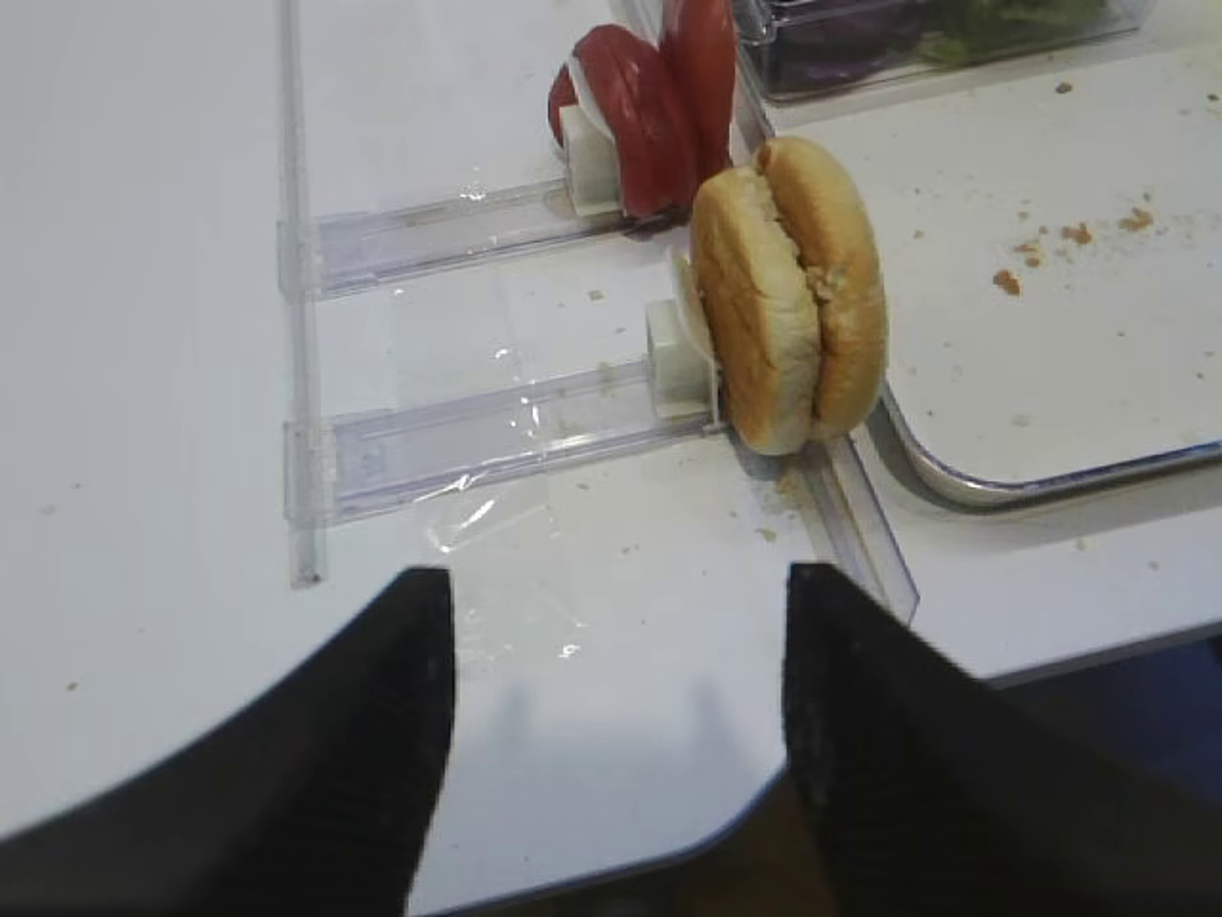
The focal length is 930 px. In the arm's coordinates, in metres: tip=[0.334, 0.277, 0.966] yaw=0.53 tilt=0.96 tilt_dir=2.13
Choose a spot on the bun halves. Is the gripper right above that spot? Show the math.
Bun halves: pixel (787, 295)
Going straight down, the gripper lands at: (643, 846)
Gap right in the picture ≈ 0.044 m
Gap up in the picture ≈ 0.120 m
Picture right, in the arm's axes = (cos(yaw), sin(yaw)) = (cos(0.53), sin(0.53)) = (0.863, 0.506)
Picture up, in the arm's axes = (-sin(yaw), cos(yaw)) = (-0.506, 0.863)
Move = gap right · picture right + gap up · picture up = 0.044 · (0.863, 0.506) + 0.120 · (-0.506, 0.863) = (-0.023, 0.126) m
New position = tip + move = (0.334, 0.277) + (-0.023, 0.126) = (0.311, 0.403) m
Length of the move = √((-0.023)² + 0.126²) = 0.128 m
Lined up (within 0.02 m)? 0.128 ≥ 0.02, so no
